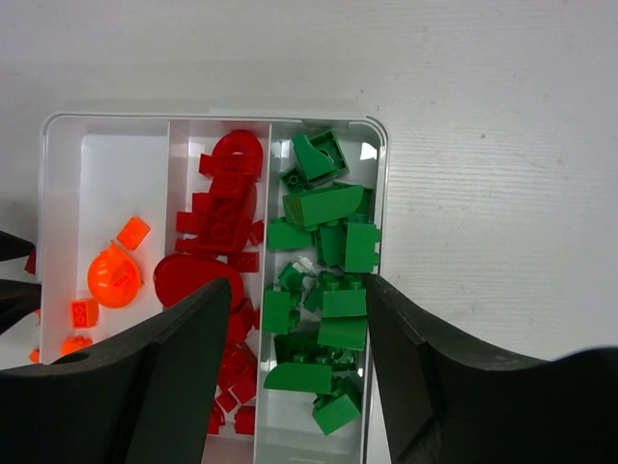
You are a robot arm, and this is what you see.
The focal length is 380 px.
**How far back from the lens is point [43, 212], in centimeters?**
approx. 29.9 cm

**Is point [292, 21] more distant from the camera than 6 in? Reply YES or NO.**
YES

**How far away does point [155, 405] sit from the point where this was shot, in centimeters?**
approx. 7.8 cm

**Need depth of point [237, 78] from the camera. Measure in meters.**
approx. 0.318 m

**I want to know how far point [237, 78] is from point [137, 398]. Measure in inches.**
approx. 11.7 in

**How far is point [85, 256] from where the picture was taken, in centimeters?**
approx. 33.4 cm

